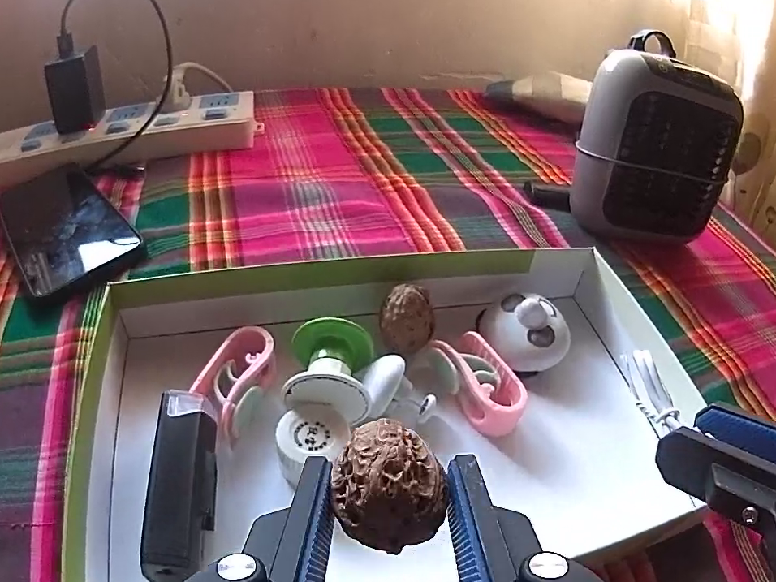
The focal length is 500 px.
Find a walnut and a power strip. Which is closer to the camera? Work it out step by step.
Walnut: pixel (387, 481), depth ~ 10.3 cm
Power strip: pixel (216, 122), depth ~ 34.2 cm
Compare the depths: 10.3 < 34.2
Closer to the camera: walnut
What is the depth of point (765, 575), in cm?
16.1
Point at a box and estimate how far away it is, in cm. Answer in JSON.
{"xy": [576, 463], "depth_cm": 19.6}
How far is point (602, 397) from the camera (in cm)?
22.2
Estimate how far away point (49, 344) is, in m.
0.21
